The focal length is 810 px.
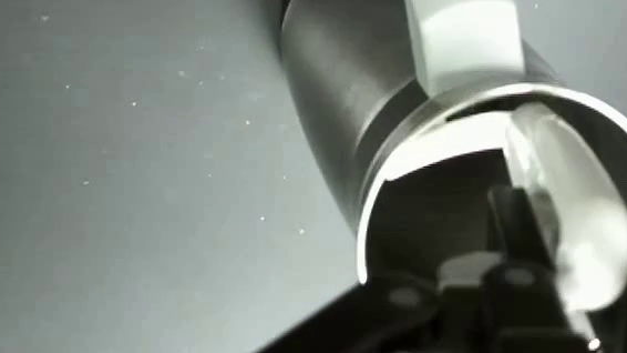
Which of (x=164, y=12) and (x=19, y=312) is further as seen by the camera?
(x=19, y=312)

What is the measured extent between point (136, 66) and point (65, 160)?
0.201 feet

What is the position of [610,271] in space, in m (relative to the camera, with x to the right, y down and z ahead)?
(0.051, 0.016, 0.134)

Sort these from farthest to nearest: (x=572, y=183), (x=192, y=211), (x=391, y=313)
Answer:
(x=192, y=211) > (x=572, y=183) > (x=391, y=313)

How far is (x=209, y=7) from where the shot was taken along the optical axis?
40.4cm

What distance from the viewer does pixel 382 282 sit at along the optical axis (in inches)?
4.83

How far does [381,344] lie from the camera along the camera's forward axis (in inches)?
4.31

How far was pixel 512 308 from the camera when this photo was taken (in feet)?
0.385

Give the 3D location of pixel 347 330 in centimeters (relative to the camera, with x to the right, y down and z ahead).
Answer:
(0.5, 2.1, 11.2)

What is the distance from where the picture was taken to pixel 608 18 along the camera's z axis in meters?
0.424

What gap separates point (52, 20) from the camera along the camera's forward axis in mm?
401

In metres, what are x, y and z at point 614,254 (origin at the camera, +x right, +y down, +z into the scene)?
(0.052, 0.014, 0.135)

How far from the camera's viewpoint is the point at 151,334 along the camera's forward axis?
47.0cm

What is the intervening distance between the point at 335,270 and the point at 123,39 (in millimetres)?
170

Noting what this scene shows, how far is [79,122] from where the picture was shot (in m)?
0.421

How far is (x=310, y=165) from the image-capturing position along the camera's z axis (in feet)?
1.447

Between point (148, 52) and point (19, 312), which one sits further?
point (19, 312)

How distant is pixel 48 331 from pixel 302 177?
0.528ft

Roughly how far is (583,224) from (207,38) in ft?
0.978

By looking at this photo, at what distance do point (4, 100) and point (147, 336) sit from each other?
5.90 inches

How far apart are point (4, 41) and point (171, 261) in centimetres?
13.9

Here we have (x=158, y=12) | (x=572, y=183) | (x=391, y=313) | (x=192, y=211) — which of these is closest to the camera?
(x=391, y=313)

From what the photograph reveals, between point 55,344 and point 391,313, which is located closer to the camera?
point 391,313
